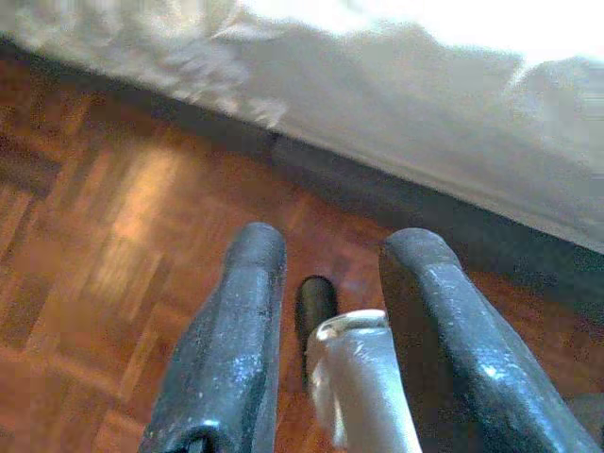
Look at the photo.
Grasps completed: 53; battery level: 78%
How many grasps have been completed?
53 grasps

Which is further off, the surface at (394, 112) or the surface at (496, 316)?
The surface at (394, 112).

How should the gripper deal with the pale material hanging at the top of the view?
Keep the fingers clear of it, or pinch it gently so that it doesn't snag or tear.

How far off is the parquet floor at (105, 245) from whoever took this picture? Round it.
67 cm.

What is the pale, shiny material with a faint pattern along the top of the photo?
It looks like a piece of light-coloured fabric, perhaps a curtain or a cover.

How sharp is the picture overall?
Grainy and somewhat blurry

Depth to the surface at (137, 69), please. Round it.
40 cm.

